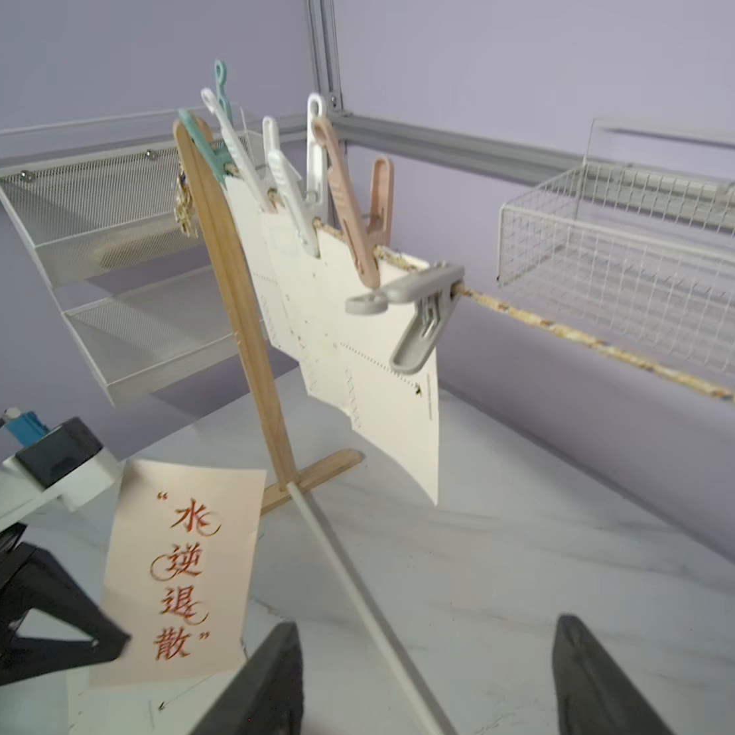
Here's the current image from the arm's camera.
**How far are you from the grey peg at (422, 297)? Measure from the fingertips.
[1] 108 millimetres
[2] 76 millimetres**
1

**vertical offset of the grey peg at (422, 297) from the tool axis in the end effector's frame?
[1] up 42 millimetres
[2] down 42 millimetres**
1

